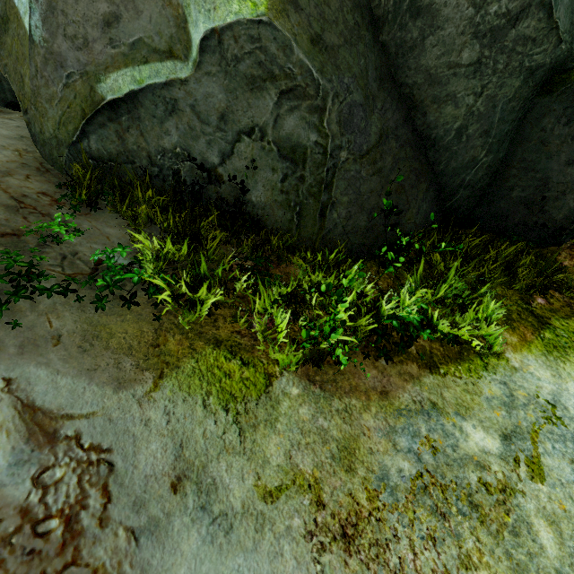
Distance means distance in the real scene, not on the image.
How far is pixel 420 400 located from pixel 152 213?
3549mm

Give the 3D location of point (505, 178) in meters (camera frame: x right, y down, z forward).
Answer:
(3.41, -1.69, 4.48)

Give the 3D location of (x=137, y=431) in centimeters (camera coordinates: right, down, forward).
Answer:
(-110, 107, 212)

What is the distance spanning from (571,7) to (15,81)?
23.1 feet

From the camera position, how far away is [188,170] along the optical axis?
12.9 feet

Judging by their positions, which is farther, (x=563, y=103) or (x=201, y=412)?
(x=563, y=103)

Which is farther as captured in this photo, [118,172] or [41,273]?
[118,172]

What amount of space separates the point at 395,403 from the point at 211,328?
1.85 meters

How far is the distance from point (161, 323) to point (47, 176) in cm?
267

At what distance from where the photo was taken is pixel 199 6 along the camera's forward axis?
3059mm

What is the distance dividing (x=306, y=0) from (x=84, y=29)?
2570 millimetres

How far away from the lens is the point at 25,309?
240 centimetres

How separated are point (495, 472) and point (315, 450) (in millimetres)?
1492

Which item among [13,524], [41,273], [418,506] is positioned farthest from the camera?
[41,273]

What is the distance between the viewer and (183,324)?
2.69m

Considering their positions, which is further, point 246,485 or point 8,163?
point 8,163

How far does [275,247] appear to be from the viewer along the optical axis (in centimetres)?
381

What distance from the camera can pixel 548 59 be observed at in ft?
11.6

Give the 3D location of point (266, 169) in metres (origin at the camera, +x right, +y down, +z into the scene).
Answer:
(-0.27, -1.54, 3.77)

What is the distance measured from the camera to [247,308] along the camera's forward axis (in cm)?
293

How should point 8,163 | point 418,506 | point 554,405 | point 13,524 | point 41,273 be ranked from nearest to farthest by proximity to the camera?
point 13,524 < point 418,506 < point 41,273 < point 554,405 < point 8,163

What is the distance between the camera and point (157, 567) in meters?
1.72

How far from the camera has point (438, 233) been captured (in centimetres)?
432
